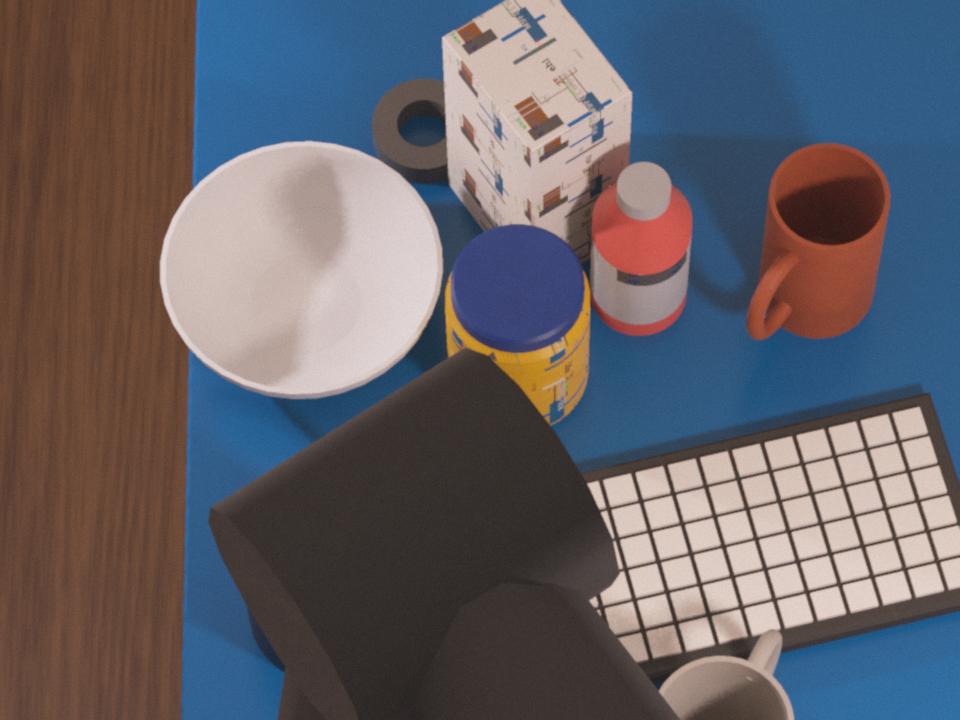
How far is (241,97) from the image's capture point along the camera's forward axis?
2257mm

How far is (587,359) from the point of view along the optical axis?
84.23 inches

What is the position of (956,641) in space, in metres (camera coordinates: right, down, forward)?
(0.267, 0.158, 2.101)

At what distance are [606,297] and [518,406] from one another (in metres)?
0.887

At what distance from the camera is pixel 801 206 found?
2.168 metres

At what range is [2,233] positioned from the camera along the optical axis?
3.219 m

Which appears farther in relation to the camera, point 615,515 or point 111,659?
point 111,659

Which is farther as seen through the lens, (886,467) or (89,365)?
(89,365)

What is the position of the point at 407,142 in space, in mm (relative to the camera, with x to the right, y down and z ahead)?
(-43, -129, 2221)

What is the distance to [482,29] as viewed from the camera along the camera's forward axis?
6.801 feet

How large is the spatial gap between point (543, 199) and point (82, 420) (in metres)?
1.115

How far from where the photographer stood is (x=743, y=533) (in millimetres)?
2112

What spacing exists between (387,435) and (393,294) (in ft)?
2.997

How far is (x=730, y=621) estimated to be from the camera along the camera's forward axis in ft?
6.856

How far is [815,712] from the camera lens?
6.838 feet

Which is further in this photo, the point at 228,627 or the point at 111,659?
the point at 111,659

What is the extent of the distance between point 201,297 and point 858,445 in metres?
0.390
